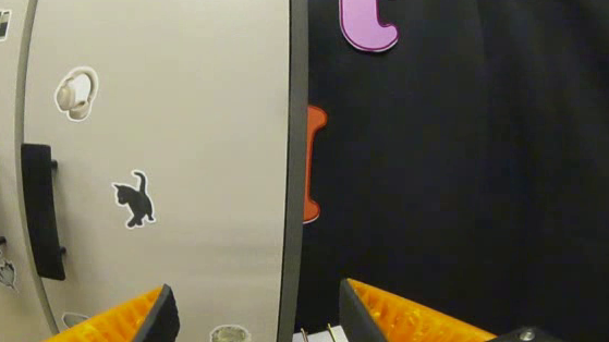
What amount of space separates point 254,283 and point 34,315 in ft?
0.829

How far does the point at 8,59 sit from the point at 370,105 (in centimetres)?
75.3

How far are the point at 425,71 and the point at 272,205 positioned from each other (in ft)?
2.358

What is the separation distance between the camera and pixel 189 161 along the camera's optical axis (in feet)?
0.949

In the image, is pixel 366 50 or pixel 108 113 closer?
pixel 108 113

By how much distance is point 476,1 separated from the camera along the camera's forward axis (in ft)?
2.905

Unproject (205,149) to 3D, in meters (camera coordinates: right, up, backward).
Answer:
(-0.086, 0.020, -0.292)

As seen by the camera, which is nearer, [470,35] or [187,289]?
[187,289]

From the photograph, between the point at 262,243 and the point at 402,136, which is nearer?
the point at 262,243

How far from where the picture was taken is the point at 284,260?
32.7 centimetres

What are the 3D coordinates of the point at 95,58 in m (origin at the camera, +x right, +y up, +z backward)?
(-0.185, 0.110, -0.253)

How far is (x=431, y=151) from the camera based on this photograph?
86.8cm

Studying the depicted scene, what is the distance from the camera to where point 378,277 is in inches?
34.40

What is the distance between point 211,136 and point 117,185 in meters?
0.099

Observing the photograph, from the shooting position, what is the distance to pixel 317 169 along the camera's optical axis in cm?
81.6

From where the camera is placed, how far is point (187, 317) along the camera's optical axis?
0.311 metres

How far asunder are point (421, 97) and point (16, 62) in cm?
85.4

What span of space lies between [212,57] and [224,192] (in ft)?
0.450

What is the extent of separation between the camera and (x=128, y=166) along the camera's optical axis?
27.4cm

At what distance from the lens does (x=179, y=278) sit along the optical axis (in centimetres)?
30.2

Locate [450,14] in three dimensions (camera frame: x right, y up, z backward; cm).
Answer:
(44.8, 49.2, -86.2)
